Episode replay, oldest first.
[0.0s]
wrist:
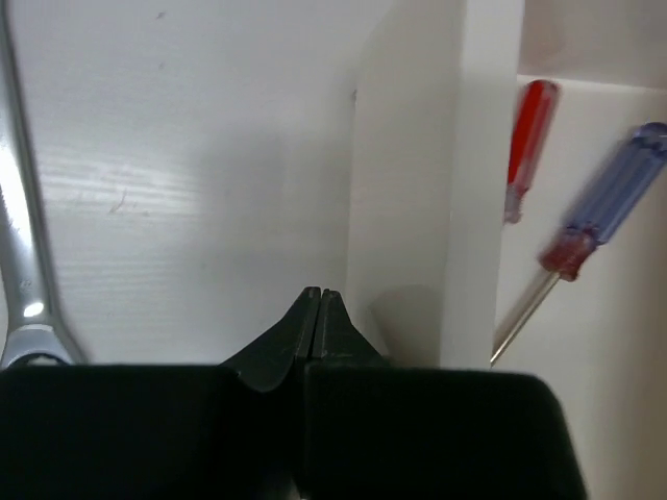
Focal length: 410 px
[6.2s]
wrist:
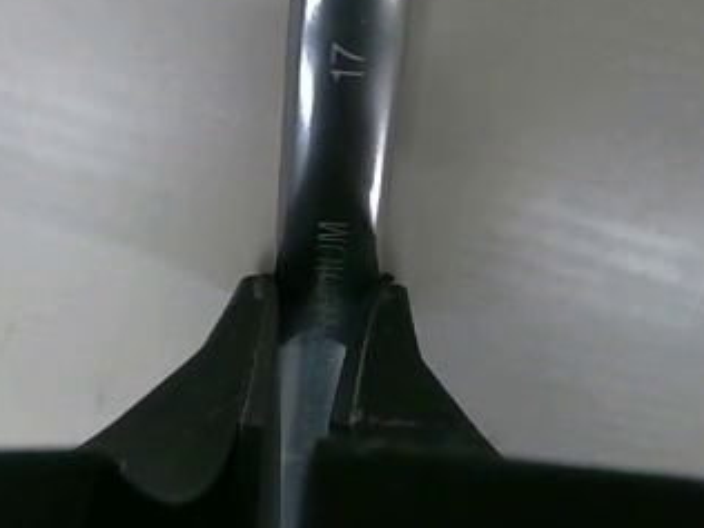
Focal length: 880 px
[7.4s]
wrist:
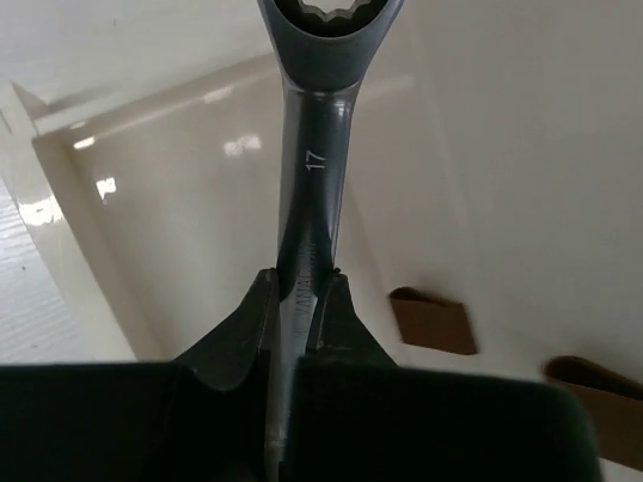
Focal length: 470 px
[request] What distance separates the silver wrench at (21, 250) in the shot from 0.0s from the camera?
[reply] 19.2 cm
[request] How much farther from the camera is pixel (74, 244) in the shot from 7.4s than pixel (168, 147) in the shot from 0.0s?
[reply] 3.3 cm
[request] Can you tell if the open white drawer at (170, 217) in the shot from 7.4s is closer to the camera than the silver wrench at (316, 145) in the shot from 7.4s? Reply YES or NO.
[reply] NO
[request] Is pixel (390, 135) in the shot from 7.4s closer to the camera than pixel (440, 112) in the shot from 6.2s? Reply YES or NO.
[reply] NO
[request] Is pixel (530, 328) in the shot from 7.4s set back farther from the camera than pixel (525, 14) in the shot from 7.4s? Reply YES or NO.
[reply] YES
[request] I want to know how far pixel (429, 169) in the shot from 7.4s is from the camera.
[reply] 14.8 cm
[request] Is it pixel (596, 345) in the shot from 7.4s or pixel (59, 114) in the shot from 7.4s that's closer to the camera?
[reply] pixel (596, 345) in the shot from 7.4s
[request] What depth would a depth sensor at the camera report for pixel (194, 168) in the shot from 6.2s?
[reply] 14.0 cm
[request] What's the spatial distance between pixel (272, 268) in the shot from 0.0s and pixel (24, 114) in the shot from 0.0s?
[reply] 13.7 cm
